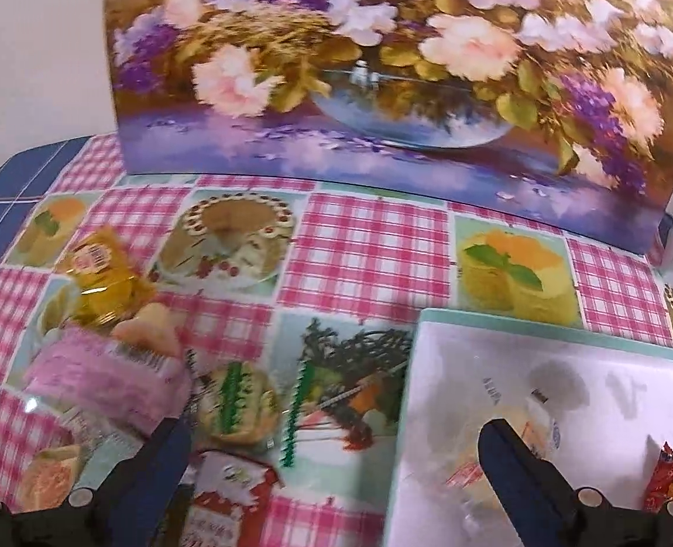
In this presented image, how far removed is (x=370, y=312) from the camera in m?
0.252

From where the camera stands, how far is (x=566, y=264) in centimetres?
28.1

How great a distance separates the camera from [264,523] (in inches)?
6.54

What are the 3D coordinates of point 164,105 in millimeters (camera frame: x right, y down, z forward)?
(-172, -178, 309)

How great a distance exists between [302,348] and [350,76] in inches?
8.79

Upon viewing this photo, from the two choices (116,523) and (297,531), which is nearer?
(116,523)

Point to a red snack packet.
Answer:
(665, 475)

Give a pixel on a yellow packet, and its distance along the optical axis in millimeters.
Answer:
(105, 277), 222 millimeters

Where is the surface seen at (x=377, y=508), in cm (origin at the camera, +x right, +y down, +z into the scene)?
(2.4, 13.3, 17.3)

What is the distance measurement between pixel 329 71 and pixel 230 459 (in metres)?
0.296

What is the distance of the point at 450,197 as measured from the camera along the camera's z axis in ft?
1.045

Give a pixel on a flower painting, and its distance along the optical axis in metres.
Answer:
(392, 54), 0.252 metres

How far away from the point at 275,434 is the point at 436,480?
9.9 centimetres

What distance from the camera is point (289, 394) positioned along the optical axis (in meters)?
0.206

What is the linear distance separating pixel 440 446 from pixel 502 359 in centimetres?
7.6

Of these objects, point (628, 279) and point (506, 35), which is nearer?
point (506, 35)

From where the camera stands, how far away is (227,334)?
0.796 ft

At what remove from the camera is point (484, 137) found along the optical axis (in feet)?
0.911

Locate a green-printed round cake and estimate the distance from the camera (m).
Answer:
[239,399], 0.193 m

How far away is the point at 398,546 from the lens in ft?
0.510

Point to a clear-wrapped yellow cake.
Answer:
[527, 434]

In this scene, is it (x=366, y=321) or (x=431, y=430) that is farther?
(x=366, y=321)

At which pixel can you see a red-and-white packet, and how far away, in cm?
(222, 522), 14.6 cm
